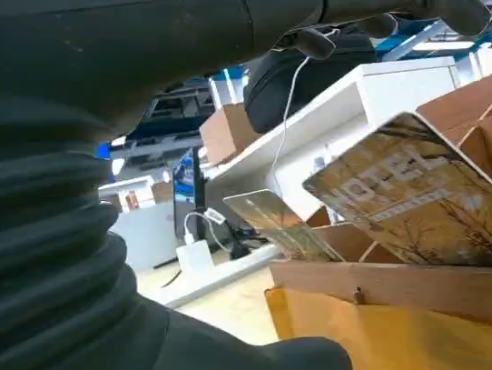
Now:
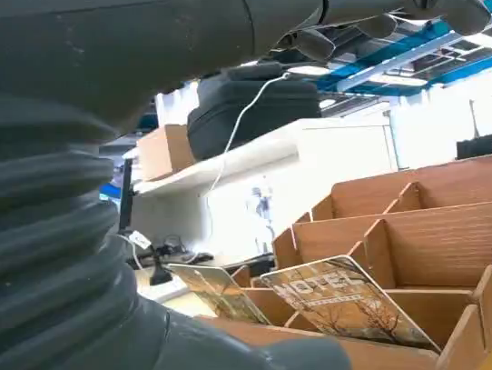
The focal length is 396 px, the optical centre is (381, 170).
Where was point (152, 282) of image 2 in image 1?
[232, 256]
